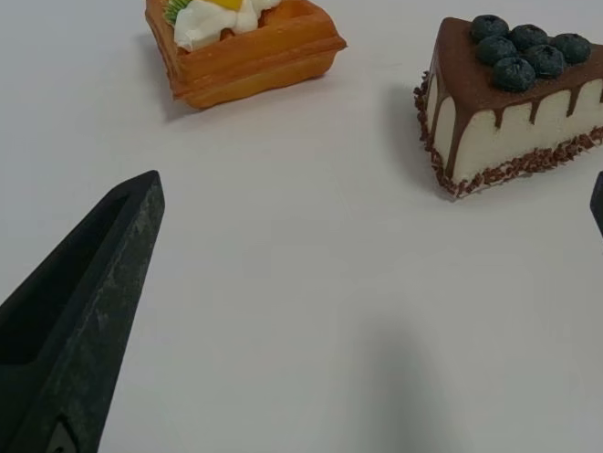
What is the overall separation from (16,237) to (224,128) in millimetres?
102

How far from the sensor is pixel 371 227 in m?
0.232

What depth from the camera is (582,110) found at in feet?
0.737

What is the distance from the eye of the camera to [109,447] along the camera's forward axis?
0.601ft

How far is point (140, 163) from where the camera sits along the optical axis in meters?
0.272

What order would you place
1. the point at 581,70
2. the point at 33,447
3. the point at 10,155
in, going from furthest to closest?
the point at 10,155 → the point at 581,70 → the point at 33,447

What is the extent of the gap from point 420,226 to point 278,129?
0.089 metres

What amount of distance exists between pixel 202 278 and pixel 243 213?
34 millimetres

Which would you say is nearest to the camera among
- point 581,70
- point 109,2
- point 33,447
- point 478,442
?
point 33,447

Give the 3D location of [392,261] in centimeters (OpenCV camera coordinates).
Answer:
(3.4, 1.3, 22.0)

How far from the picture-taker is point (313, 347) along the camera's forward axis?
0.199m

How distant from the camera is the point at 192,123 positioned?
28.9 centimetres

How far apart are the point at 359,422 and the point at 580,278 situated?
9.5cm

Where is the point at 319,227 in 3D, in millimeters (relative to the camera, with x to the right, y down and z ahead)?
(8, 0, 234)

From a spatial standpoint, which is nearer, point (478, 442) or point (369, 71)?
point (478, 442)

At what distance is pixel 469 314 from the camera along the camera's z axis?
0.660 ft

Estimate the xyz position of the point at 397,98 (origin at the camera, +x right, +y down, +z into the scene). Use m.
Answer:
(0.048, -0.064, 0.287)

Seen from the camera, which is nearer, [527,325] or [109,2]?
[527,325]

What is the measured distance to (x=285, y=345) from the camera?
0.200 meters

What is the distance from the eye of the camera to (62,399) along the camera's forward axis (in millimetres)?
79

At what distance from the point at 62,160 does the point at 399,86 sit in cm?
16.6

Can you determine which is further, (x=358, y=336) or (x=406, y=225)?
(x=406, y=225)

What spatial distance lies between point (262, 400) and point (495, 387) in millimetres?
73
